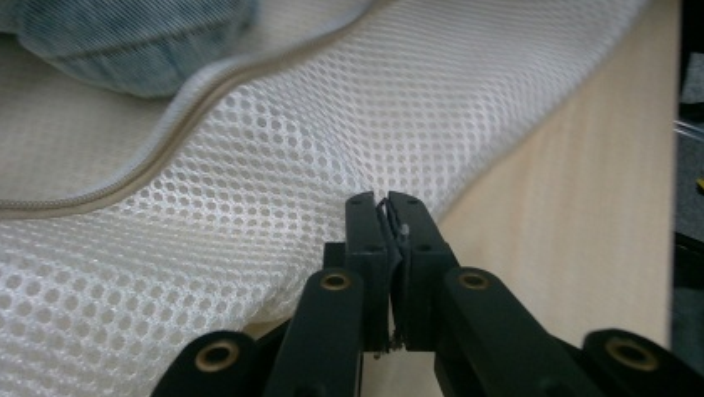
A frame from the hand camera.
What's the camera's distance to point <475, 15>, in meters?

0.176 m

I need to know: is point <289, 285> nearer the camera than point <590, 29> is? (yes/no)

yes

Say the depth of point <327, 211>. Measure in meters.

0.099 m

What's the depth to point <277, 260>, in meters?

0.094 m

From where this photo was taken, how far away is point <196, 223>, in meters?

0.099 m

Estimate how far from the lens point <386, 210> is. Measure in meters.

0.099 m

